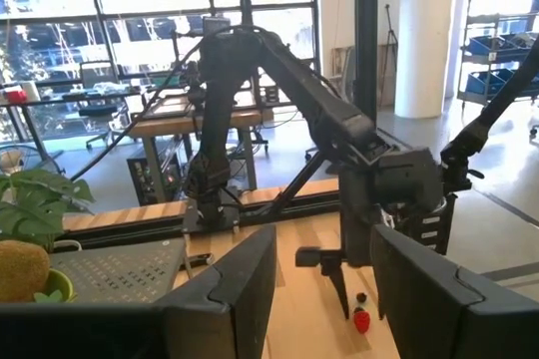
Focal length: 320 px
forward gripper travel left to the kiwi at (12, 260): 4.5 inches.
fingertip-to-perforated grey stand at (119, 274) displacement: Left 9.0 inches, down 7.1 inches and forward 9.0 inches.
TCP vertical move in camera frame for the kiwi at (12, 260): Down.
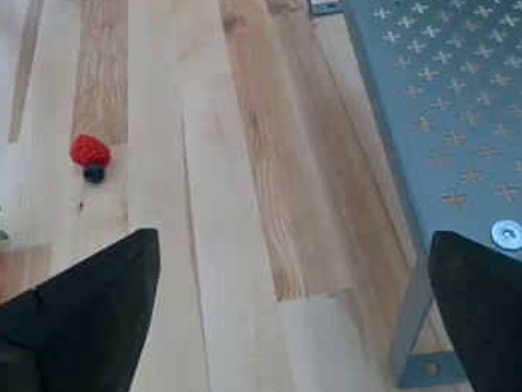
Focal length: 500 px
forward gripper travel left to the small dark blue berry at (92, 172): 9.1 inches.
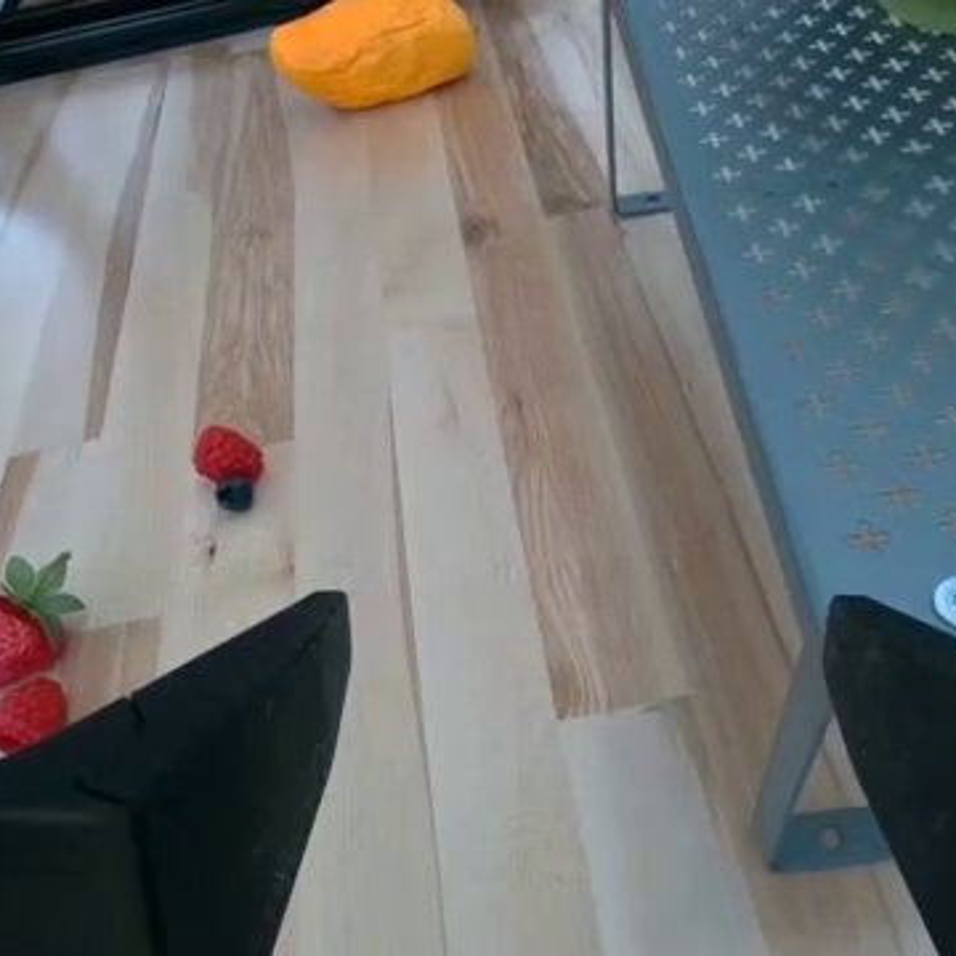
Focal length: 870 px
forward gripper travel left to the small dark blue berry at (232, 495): 9.1 inches.
